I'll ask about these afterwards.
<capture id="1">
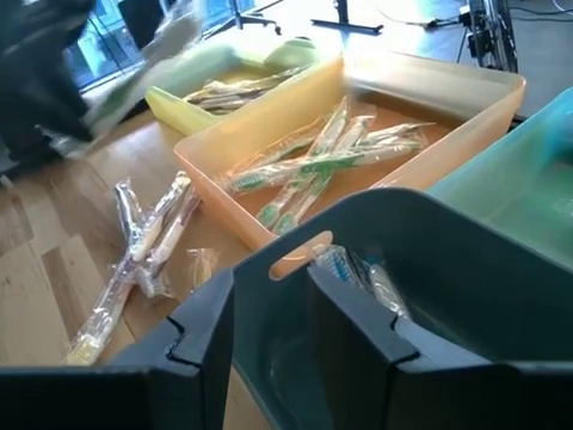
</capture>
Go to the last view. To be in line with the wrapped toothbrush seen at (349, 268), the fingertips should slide 2.0 inches right.
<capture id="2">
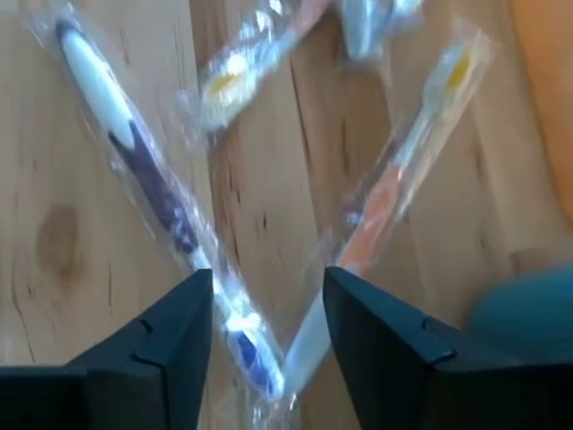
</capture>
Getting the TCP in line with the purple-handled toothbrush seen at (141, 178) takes 2.0 inches left and 0.5 inches up.
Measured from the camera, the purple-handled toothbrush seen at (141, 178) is 6.4 inches away.
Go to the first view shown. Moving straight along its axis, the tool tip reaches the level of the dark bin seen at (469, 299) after 3.6 inches.
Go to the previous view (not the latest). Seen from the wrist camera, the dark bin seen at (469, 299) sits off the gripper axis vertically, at 2.6 inches down.
